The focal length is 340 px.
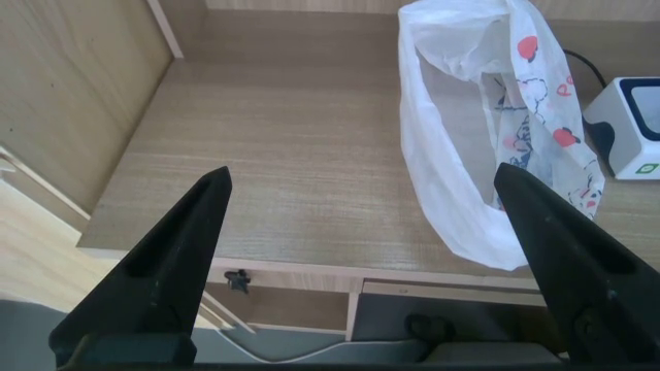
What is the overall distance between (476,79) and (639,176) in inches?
8.82

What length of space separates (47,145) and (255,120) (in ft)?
0.731

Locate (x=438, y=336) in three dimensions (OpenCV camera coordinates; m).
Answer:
(0.315, 0.401, 0.970)

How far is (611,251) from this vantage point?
83mm

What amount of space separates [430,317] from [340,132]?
2.478ft

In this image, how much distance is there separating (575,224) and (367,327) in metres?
0.969

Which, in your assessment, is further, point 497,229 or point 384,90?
point 384,90

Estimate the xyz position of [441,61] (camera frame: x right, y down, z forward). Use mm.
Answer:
(162, -188, 483)

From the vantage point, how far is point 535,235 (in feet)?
0.336

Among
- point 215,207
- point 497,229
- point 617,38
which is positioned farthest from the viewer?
point 617,38

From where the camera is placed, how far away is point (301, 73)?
511 mm

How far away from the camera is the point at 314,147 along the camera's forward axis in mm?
432

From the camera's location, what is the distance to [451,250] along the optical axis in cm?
35.6

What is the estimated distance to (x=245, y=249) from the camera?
361 mm

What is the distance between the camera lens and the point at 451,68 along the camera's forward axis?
19.00 inches

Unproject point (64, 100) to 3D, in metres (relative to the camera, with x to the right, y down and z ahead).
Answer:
(-0.274, -0.098, 0.358)

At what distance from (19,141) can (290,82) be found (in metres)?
0.314

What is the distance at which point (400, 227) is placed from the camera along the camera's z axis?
1.217 feet

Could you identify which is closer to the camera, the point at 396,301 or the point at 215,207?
the point at 215,207

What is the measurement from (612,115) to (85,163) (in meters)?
0.611

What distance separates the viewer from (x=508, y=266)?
0.313 metres

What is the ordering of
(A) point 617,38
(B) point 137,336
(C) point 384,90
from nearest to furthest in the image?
(B) point 137,336, (C) point 384,90, (A) point 617,38

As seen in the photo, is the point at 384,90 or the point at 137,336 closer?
the point at 137,336
